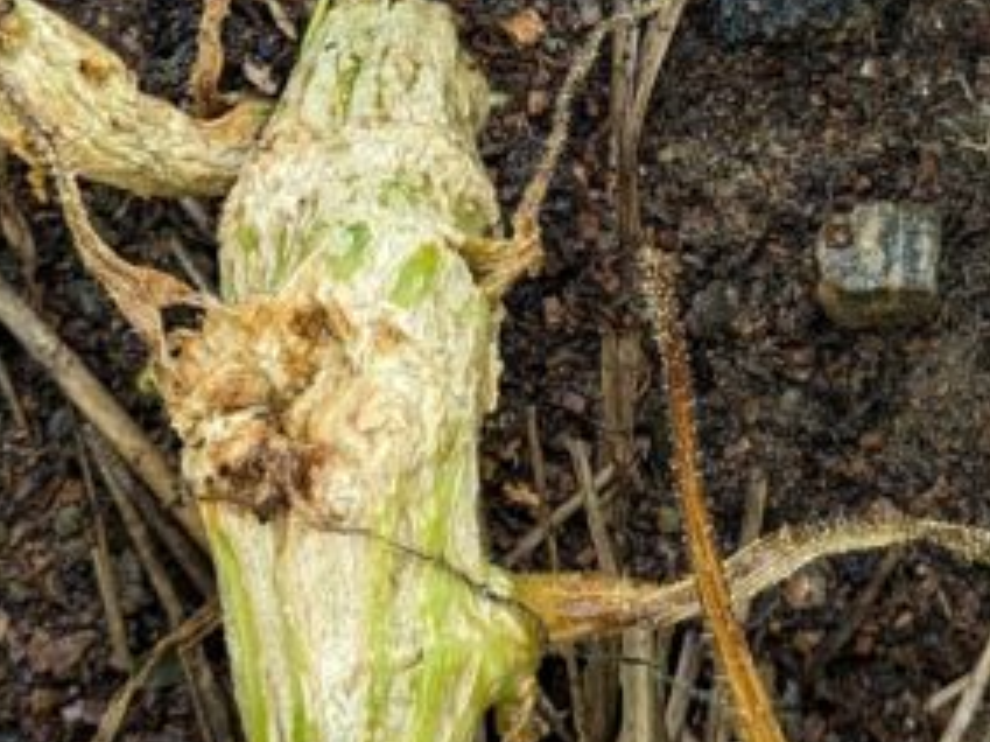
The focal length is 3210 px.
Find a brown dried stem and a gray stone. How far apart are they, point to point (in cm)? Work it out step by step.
Brown dried stem: pixel (732, 645), depth ≈ 31.9 cm
Gray stone: pixel (879, 267), depth ≈ 37.0 cm
Offset across the image ≈ 4.3 cm
Depth offset = 37.0 - 31.9 = 5.1 cm
Total distance = √(offset across the image² + depth offset²) = √(4.3² + 5.1²) = 6.7 cm
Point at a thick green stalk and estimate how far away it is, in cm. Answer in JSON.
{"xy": [362, 530], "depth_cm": 32.4}
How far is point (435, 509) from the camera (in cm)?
33.0
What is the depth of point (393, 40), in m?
0.357
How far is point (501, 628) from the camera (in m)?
0.331
